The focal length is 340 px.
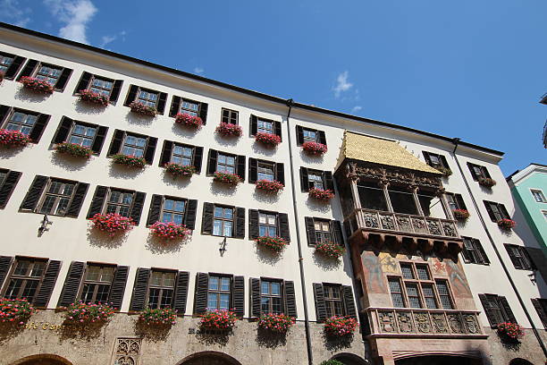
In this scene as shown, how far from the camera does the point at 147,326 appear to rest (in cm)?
1296

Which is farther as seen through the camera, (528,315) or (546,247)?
(546,247)

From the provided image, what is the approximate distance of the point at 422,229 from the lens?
742 inches

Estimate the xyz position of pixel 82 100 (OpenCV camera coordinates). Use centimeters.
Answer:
(-991, -425, 1786)

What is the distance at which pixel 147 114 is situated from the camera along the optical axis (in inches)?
739

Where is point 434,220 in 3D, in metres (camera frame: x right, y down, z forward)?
(9.13, 2.15, 19.45)

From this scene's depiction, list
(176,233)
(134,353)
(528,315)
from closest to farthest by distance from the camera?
(134,353) < (176,233) < (528,315)

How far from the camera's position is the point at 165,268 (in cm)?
1449

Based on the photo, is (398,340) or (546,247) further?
(546,247)

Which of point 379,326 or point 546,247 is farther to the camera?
point 546,247

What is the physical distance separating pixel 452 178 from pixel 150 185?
20979 millimetres

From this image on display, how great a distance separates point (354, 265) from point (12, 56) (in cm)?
2088

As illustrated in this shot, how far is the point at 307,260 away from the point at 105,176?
10381 millimetres

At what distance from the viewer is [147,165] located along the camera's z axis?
56.0 ft

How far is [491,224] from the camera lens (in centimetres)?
2352

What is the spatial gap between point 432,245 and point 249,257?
986 centimetres

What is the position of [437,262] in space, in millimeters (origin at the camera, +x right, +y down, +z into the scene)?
(8871, 4327, 18594)

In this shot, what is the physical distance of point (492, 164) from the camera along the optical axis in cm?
2833

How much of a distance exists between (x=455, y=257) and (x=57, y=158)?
2089 cm

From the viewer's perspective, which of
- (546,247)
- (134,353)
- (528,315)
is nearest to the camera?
(134,353)

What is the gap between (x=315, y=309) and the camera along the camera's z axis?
15.8m

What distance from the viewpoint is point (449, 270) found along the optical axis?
18.6 m

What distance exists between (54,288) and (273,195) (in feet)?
34.8
